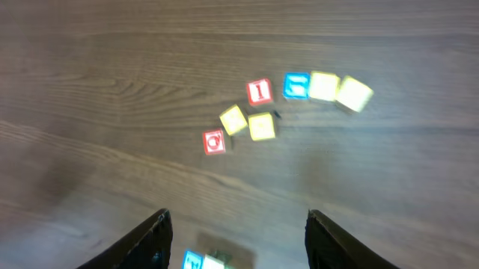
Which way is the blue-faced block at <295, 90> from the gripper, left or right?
Right, judging by the image.
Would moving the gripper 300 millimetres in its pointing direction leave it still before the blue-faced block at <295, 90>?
No.
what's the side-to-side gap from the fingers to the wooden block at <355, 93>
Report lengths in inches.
Estimate: 5.1 inches right.
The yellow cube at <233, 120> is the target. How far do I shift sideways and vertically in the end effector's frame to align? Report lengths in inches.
The gripper should go 0.2 inches left and 1.8 inches down.
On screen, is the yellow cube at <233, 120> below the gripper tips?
No.
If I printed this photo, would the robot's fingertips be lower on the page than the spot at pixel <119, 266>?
No.
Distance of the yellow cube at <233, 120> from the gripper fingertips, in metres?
About 0.227 metres straight-line.
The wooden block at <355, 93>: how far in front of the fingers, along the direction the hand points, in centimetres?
19.4 centimetres forward.
